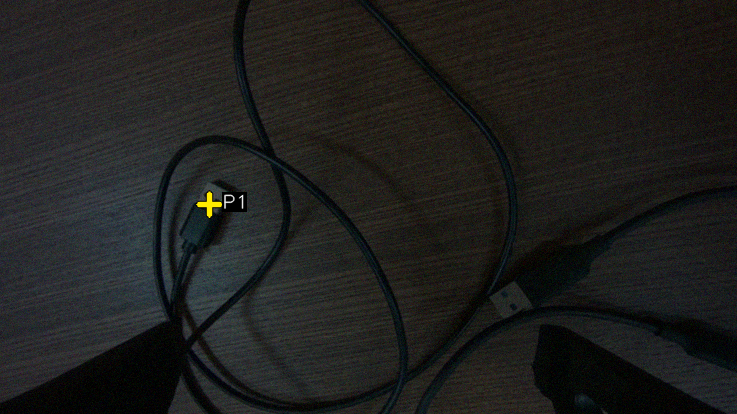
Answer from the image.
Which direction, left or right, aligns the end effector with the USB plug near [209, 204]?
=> From what I can see, left.
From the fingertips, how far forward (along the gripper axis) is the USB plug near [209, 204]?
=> Roughly 91 mm.
